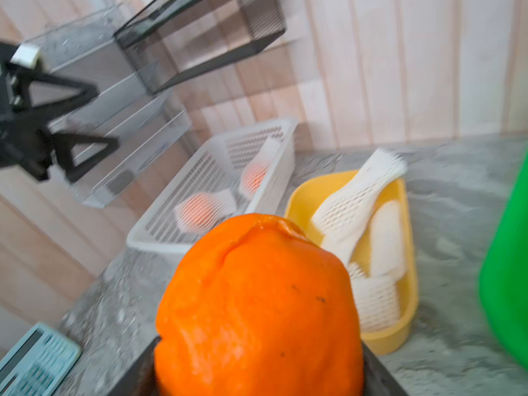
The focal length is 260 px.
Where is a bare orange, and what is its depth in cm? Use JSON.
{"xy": [259, 314], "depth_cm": 6.8}
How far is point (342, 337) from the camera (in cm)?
7.5
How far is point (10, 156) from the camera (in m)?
0.288
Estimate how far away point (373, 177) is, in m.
0.364
